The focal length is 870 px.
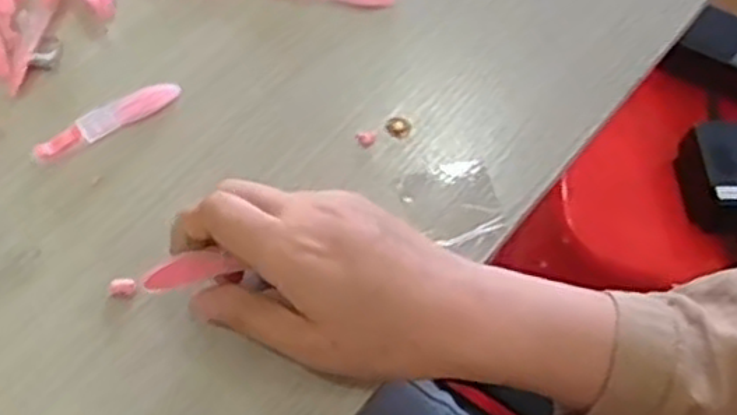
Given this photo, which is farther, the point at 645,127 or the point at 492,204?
the point at 645,127

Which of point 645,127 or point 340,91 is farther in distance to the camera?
point 645,127

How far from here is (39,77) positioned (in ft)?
1.448

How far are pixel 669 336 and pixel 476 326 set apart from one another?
0.084m

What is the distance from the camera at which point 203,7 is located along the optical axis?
0.472 meters

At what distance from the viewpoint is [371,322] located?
0.347 metres

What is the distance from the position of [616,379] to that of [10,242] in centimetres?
27.4

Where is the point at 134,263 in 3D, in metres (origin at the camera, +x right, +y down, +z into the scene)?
(-0.109, 0.026, 0.399)

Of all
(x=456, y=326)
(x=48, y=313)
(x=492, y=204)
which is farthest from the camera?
(x=492, y=204)

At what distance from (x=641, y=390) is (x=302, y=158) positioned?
184 mm

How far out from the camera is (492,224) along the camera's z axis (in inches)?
16.63

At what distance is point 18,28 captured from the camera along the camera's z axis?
17.69 inches

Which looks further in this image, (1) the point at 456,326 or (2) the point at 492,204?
(2) the point at 492,204

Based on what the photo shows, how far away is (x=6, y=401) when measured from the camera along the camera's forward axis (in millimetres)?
370

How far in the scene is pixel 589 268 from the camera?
2.462 ft

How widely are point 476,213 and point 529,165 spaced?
37 millimetres

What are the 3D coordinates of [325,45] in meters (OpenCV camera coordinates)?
(-0.024, -0.088, 0.466)

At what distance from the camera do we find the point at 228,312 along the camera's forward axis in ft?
1.210

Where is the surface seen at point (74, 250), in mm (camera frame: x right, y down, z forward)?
(-139, 20, 401)

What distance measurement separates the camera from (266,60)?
46.2 centimetres

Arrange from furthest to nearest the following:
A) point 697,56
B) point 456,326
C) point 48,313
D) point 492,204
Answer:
point 697,56
point 492,204
point 48,313
point 456,326

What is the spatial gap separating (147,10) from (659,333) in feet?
0.986

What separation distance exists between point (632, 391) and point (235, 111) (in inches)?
8.90
